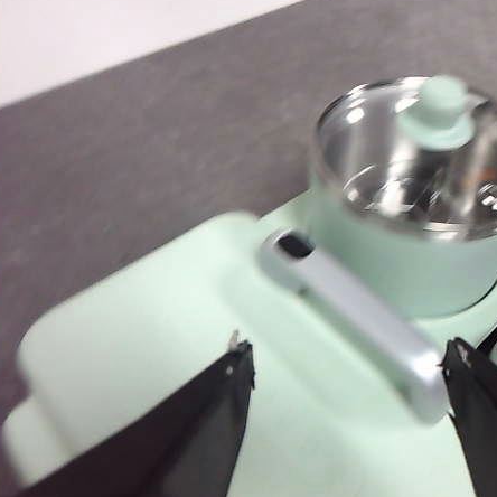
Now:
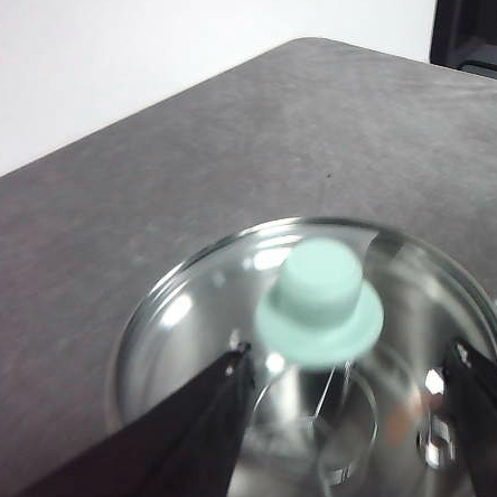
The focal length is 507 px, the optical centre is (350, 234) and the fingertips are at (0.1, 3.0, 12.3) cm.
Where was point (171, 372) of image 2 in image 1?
[346, 150]
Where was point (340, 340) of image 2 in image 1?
[446, 137]
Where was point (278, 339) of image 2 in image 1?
[412, 132]
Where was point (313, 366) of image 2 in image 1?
[428, 148]
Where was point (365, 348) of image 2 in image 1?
[457, 147]
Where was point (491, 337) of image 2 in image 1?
out of view
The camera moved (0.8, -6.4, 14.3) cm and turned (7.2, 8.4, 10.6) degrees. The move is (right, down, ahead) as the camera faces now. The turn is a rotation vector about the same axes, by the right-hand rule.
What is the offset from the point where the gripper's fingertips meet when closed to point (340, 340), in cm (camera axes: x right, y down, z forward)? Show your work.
Same point in image 1: (446, 137)
Lens distortion: small
With the camera's turn undone = (446, 137) rotated by (-7.2, -8.4, -10.6) degrees = (357, 194)
Shift in y = 194 − 340 = -146 px
Pixels from centre = 194 − 234 = -40 px
Depth = (focal length × move down − pixels from centre × move ahead) ÷ shift = (507 × (-6.4) − (-40) × 14.3) ÷ (-146) = (-3244.8 − (-572)) ÷ (-146) = -2672.8 ÷ (-146) = 18.3 cm
Right of the camera = (x − centre x) × depth ÷ focal length = (340 − 350) × 18.3 ÷ 507 = -0.4 cm
Down from the camera = (y − centre y) × depth ÷ focal length = (340 − 234) × 18.3 ÷ 507 = 3.8 cm
Offset = (right, down, depth) − fingertips = (-0.4, 3.8, 18.3) − (0.1, 3.0, 12.3) = (-0.5, 0.8, 6.0) cm
Would the fingertips close on that exact spot? no
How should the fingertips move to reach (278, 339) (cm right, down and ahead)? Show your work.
Same point in image 1: (412, 132)
Lens distortion: small
With the camera's turn undone = (412, 132) rotated by (-7.2, -8.4, -10.6) degrees = (324, 194)
Shift in y = 194 − 339 = -145 px
Pixels from centre = 194 − 234 = -40 px
Depth = (focal length × move down − pixels from centre × move ahead) ÷ shift = (507 × (-6.4) − (-40) × 14.3) ÷ (-145) = (-3244.8 − (-572)) ÷ (-145) = -2672.8 ÷ (-145) = 18.4 cm
Right of the camera = (x − centre x) × depth ÷ focal length = (278 − 350) × 18.4 ÷ 507 = -2.6 cm
Down from the camera = (y − centre y) × depth ÷ focal length = (339 − 234) × 18.4 ÷ 507 = 3.8 cm
Offset = (right, down, depth) − fingertips = (-2.6, 3.8, 18.4) − (0.1, 3.0, 12.3) = (-2.7, 0.8, 6.1) cm
Would the fingertips close on that exact spot? no
